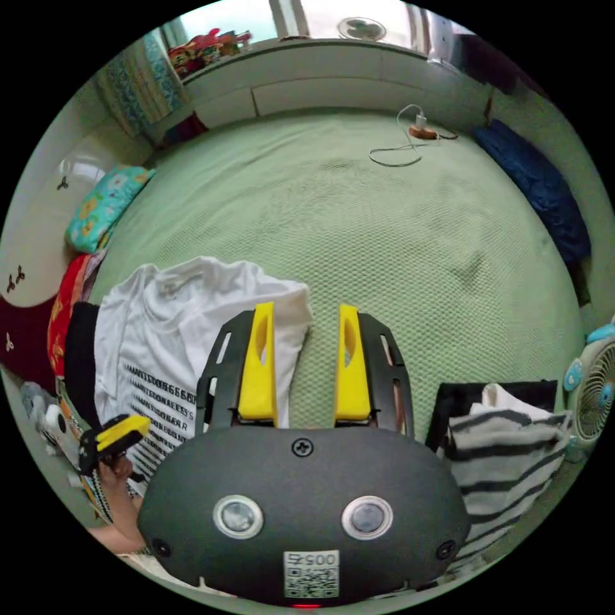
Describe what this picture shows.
A fisheye view shows a black gripper with yellow fingers over a bed with a light green cover, with a white T-shirt laid out, other clothes at the sides and a fan on the right.
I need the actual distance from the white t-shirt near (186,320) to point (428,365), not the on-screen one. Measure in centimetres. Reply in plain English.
As the crow flies, the white t-shirt near (186,320) to point (428,365) is 37 cm.
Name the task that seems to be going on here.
Folding clothes
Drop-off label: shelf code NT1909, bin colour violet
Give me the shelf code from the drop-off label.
The shelf code is NT1909.
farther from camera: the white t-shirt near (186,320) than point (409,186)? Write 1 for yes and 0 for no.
0
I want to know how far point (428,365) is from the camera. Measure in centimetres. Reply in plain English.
The z-distance from the camera to point (428,365) is 20 cm.
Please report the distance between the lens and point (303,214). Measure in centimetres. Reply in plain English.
By my estimate, point (303,214) is 31 cm from the camera.
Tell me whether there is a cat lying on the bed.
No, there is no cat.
